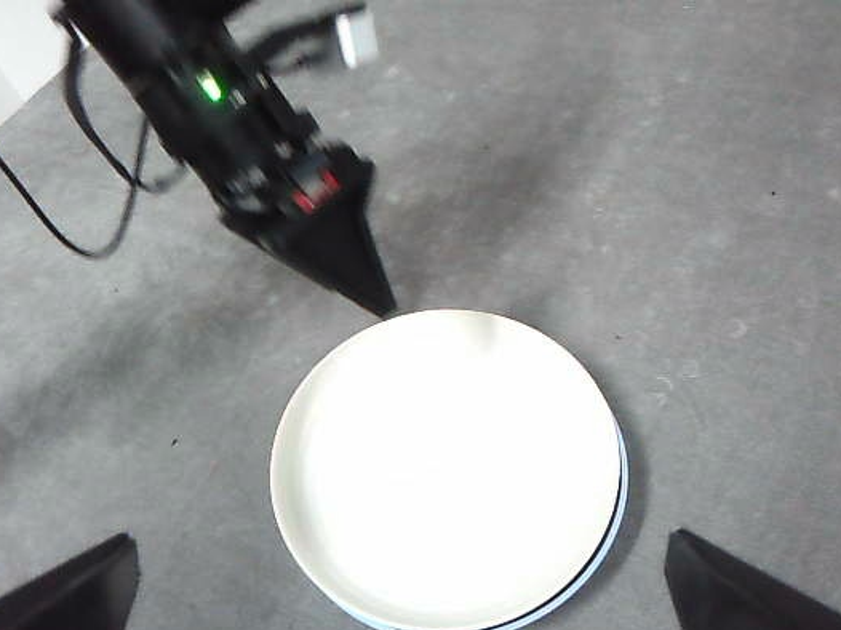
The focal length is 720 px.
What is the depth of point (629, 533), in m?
0.405
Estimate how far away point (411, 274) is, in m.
0.547
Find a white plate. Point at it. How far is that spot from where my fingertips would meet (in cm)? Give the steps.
Where the fingertips would meet: pixel (407, 554), depth ~ 12.3 cm
White plate: pixel (446, 448), depth ~ 45.1 cm
Ahead = object depth - fingertip depth = 45.1 - 12.3 = 32.8 cm
Right of the fingertips ~ 2.8 cm
Down from the fingertips ~ 1.3 cm
Total distance = sqrt(ahead**2 + right**2 + down**2) = sqrt(32.8**2 + 2.8**2 + 1.3**2) = 32.9 cm
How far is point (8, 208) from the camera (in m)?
0.715
